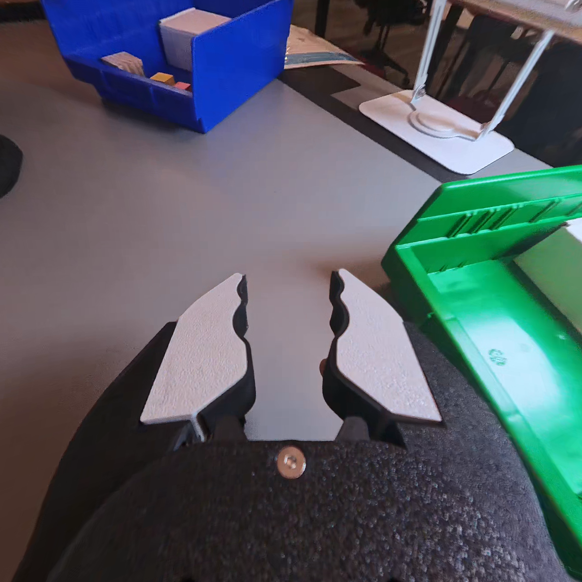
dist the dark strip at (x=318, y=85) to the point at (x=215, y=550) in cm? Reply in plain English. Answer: Just about 60.3 cm.
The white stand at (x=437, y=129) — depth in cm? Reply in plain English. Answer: The depth is 39.0 cm.
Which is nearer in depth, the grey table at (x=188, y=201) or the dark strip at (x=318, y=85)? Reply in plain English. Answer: The grey table is nearer.
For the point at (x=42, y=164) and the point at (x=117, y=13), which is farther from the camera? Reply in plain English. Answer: Probably the point at (x=117, y=13).
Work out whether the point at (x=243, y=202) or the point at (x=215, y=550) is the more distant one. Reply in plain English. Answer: The point at (x=243, y=202) is further away.
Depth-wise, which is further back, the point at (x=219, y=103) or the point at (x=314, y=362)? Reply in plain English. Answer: The point at (x=219, y=103) is more distant.
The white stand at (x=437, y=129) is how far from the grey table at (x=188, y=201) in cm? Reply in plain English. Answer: About 40.1 cm.
